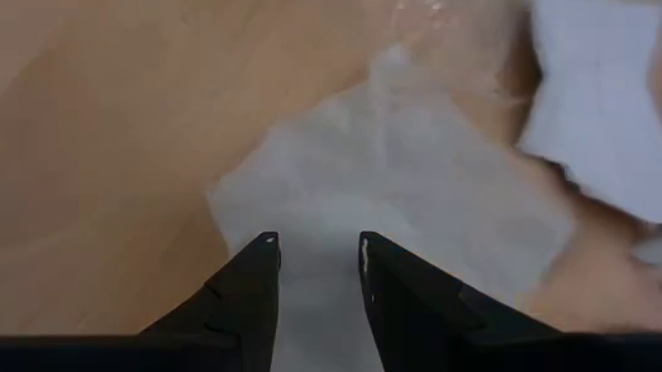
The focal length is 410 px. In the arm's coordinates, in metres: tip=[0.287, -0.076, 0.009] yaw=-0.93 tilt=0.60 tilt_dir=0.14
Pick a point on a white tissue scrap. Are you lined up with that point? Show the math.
White tissue scrap: at (384, 189)
Spot straight below the gripper: (315, 251)
Gap right in the picture ≈ 0.021 m
Gap up in the picture ≈ 0.018 m
Picture right, in the arm's axes = (cos(yaw), sin(yaw)) = (cos(-0.93), sin(-0.93)) = (0.598, -0.802)
Picture up, in the arm's axes = (-sin(yaw), cos(yaw)) = (0.802, 0.598)
Move = gap right × picture right + gap up × picture up = 0.021 × (0.598, -0.802) + 0.018 × (0.802, 0.598) = (0.027, -0.006) m
New position = tip + move = (0.287, -0.076) + (0.027, -0.006) = (0.314, -0.082) m
Distance to move = √(0.027² + (-0.006)²) = 0.028 m
Lined up (within 0.02 m)? 0.028 ≥ 0.02, so no
